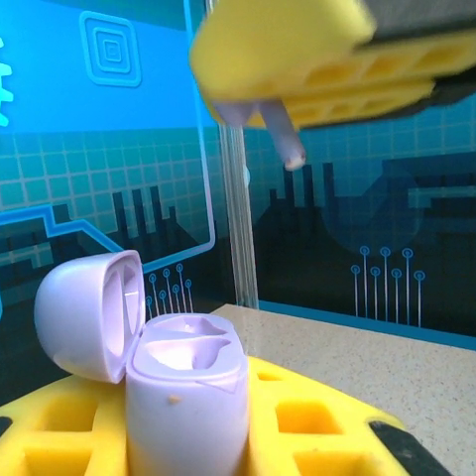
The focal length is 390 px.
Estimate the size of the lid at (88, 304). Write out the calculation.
Physical size ≈ 2.1 cm
Edges: (86, 257), (93, 379)
Size in pixels = sqrt((93 - 86)^2 + (379 - 257)^2) = 122 px
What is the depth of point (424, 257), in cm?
65.8
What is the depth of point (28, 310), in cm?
56.7
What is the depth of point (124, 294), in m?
0.07
